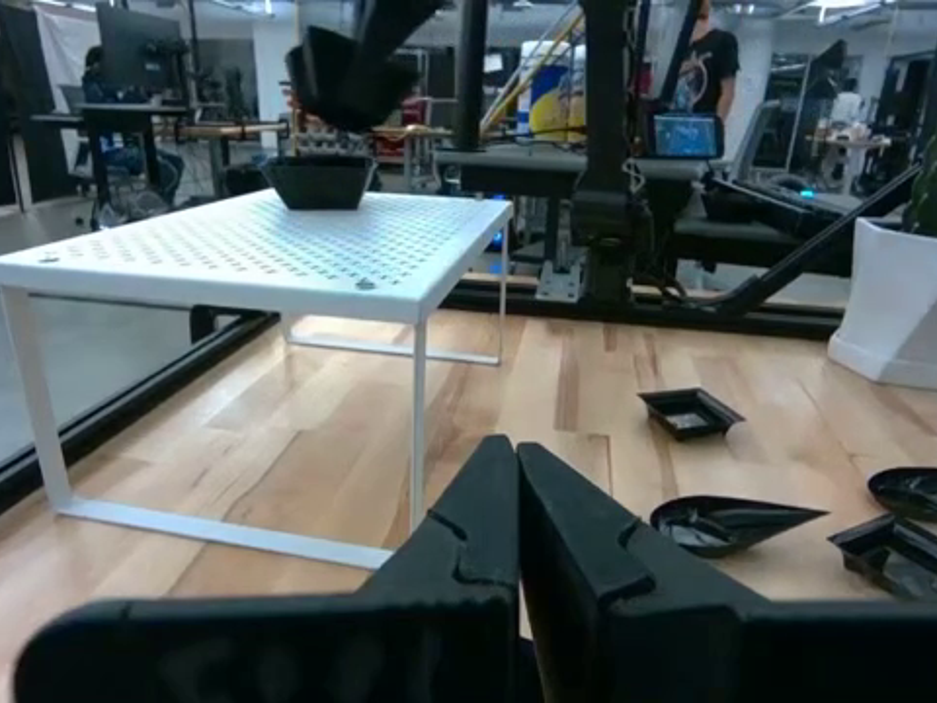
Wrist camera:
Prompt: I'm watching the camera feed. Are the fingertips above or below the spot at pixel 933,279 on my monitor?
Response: The fingertips appear below the spot at pixel 933,279 in the photo.

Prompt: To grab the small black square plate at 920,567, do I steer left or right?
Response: The small black square plate at 920,567? right.

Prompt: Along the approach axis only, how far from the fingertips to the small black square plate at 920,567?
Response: About 201 millimetres, forward only.

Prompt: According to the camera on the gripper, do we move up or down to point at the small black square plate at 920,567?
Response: Move down in the image.

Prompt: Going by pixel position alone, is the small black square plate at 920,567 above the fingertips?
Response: No.

